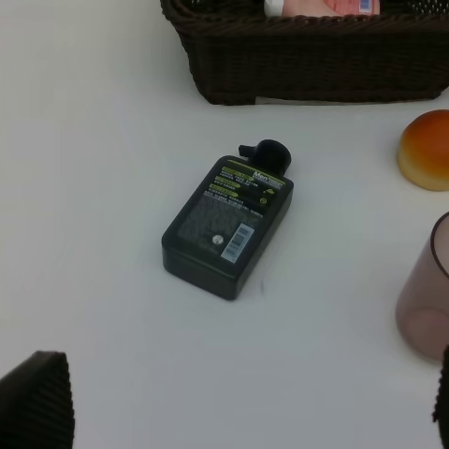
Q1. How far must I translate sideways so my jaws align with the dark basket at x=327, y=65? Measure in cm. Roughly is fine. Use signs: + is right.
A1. 8

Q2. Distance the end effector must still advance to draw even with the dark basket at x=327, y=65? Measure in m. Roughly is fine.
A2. 0.41

